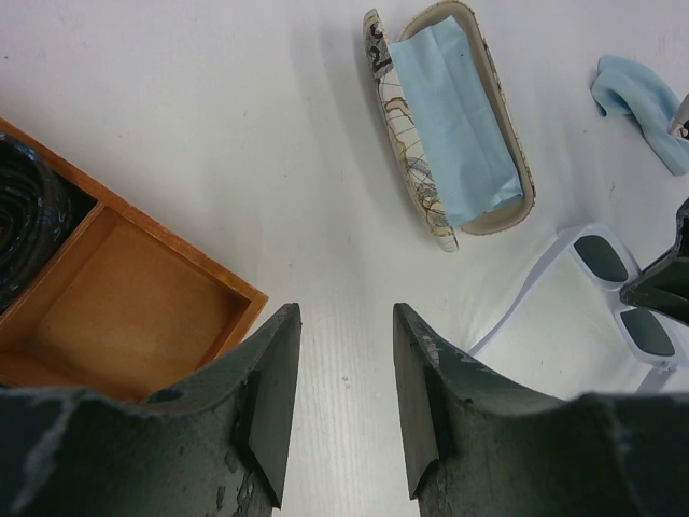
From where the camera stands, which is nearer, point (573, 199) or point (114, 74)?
point (114, 74)

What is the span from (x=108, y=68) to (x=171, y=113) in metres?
0.041

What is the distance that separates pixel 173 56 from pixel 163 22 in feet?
0.072

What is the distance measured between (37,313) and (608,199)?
42.8cm

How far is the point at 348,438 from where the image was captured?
27.0 cm

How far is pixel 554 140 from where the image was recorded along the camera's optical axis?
35.7cm

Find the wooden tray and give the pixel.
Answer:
(162, 242)

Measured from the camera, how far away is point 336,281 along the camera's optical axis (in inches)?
10.89

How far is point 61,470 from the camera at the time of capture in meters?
0.031

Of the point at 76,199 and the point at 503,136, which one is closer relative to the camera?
the point at 76,199

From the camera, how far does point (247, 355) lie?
95 millimetres

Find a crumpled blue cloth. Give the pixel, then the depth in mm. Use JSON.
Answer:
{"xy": [646, 102], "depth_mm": 381}

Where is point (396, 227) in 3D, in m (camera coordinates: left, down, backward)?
(-0.032, -0.021, -0.296)

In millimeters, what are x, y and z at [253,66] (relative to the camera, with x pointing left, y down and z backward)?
(63, -124, -270)

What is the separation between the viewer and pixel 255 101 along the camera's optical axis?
26.8cm

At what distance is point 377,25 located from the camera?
0.245 metres

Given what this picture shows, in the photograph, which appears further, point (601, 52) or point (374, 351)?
point (601, 52)

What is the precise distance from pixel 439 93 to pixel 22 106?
254 millimetres

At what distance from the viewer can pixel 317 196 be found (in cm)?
27.7
